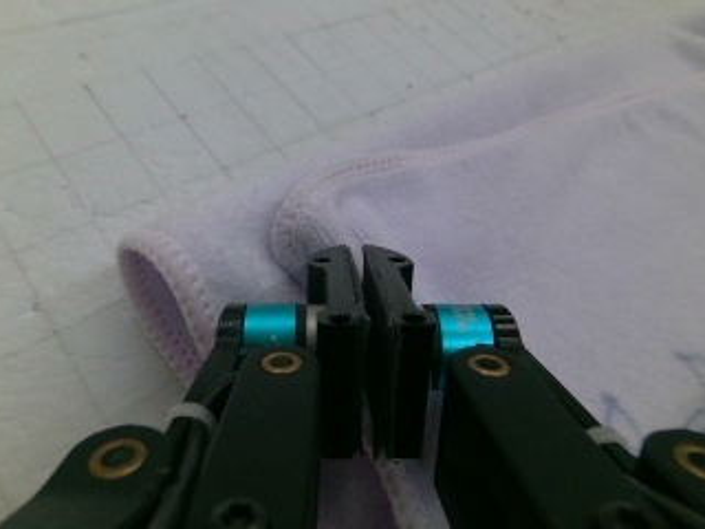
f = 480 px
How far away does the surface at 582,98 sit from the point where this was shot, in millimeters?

210 millimeters

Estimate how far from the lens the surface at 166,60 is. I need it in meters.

0.156 meters

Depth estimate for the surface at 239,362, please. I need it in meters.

0.078 meters

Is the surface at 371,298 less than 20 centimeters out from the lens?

yep

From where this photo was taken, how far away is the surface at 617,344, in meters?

0.137 meters

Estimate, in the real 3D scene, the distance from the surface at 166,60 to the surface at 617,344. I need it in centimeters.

16.4 centimeters

